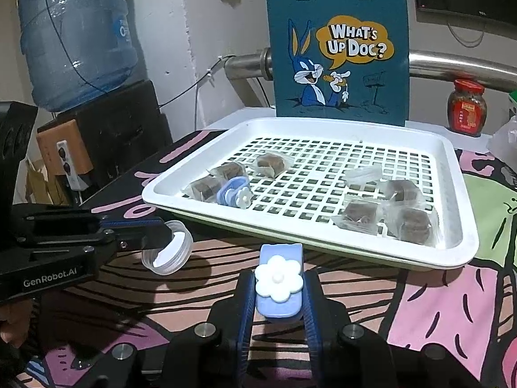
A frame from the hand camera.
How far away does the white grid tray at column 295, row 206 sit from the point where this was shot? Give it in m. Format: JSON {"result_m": 0.263}
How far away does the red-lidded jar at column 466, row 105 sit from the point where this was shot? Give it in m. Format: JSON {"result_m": 0.393}
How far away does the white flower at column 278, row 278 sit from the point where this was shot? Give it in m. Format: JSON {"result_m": 0.116}
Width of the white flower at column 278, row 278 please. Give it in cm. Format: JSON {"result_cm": 2.0}
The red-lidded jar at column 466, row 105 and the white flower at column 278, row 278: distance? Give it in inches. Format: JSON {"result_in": 19.6}
